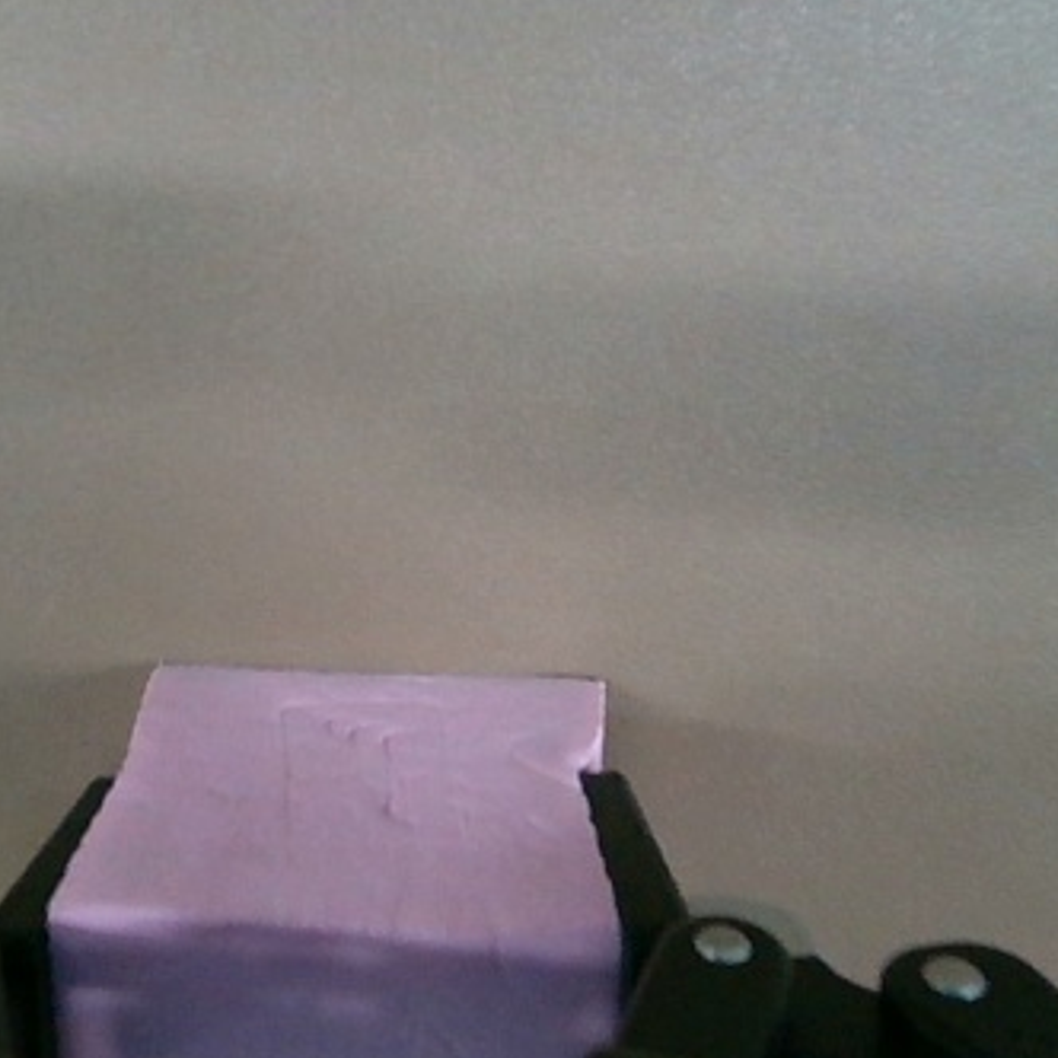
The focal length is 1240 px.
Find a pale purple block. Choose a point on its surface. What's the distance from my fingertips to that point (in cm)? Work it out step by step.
Where the fingertips would meet: pixel (360, 820), depth ≈ 16.4 cm
Pale purple block: pixel (329, 909), depth ≈ 12.0 cm
Forward = object depth - fingertip depth = 12.0 - 16.4 = -4.4 cm
Right of the fingertips ≈ 0.0 cm
Down from the fingertips ≈ -0.7 cm
Distance = √(forward² + right² + down²) = √((-4.4)² + 0.0² + (-0.7)²) = 4.5 cm
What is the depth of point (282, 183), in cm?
15.9
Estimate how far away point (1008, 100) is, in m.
0.156
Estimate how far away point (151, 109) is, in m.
0.157
